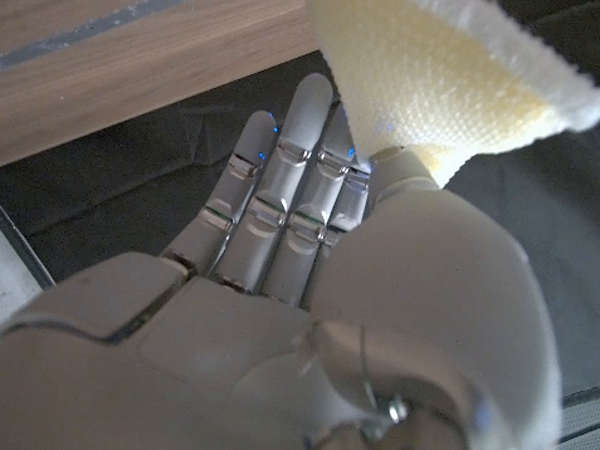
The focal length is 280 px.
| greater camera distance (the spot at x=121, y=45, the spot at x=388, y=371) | the spot at x=121, y=45 |
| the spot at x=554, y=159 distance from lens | 52.6 centimetres |
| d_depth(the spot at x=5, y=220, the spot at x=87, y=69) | 23.2 centimetres |
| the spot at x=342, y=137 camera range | 12.2 centimetres |
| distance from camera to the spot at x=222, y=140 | 48.7 centimetres |
